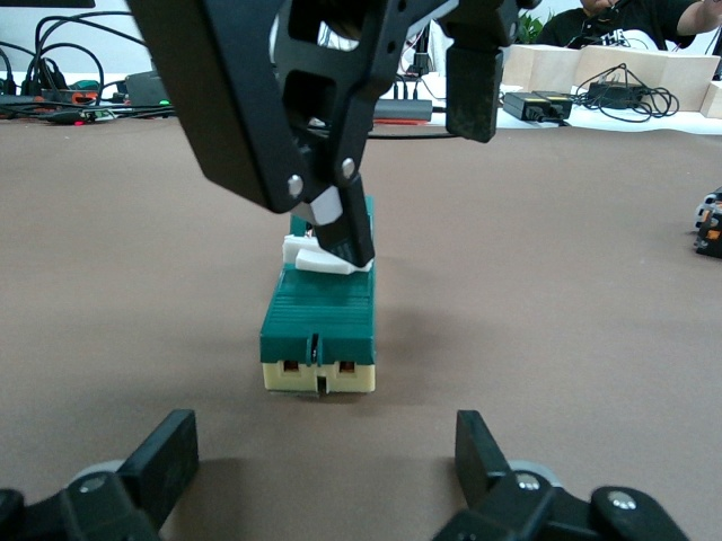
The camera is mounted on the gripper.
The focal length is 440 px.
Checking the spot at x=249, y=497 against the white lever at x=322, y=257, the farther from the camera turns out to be the white lever at x=322, y=257.
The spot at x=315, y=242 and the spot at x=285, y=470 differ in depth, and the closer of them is the spot at x=285, y=470.
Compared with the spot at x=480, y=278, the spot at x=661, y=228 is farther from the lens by 6.6 cm.
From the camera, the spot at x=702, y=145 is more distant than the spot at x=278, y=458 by 38.9 cm.
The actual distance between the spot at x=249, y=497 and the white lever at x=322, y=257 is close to 9.2 cm.
